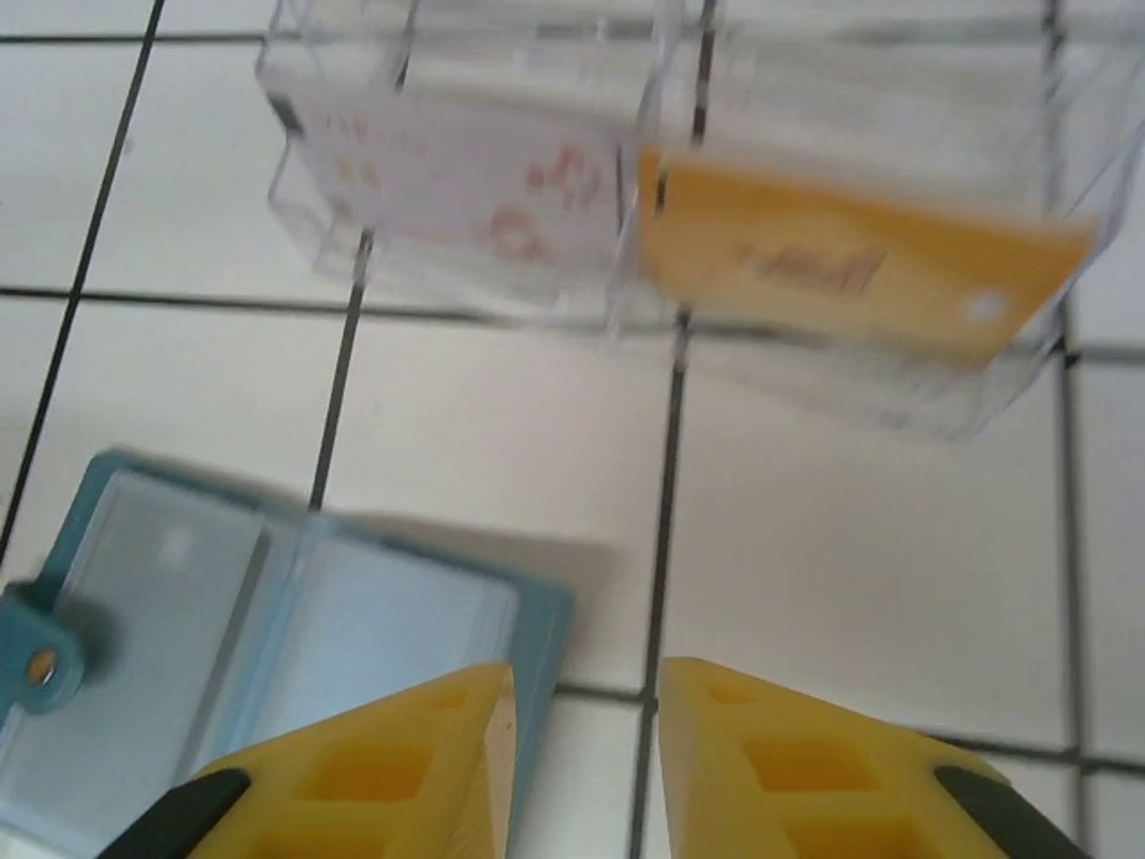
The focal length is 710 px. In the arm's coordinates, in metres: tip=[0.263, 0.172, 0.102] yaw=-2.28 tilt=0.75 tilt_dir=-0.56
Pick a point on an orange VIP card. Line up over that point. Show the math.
Orange VIP card: pixel (745, 242)
Going straight down, the gripper lands at: (637, 669)
Offset right in the picture ≈ 0.033 m
Offset up in the picture ≈ 0.097 m
Picture right, in the arm's axes = (cos(yaw), sin(yaw)) = (cos(-2.28), sin(-2.28)) = (-0.651, -0.759)
Picture up, in the arm's axes = (-sin(yaw), cos(yaw)) = (0.759, -0.651)
Move = offset right × picture right + offset up × picture up = 0.033 × (-0.651, -0.759) + 0.097 × (0.759, -0.651) = (0.052, -0.088) m
Target = tip + move = (0.263, 0.172) + (0.052, -0.088) = (0.315, 0.084) m
Length of the move = √(0.052² + (-0.088)²) = 0.102 m
Lined up to begin with (within 0.02 m)? 0.102 ≥ 0.02, so no
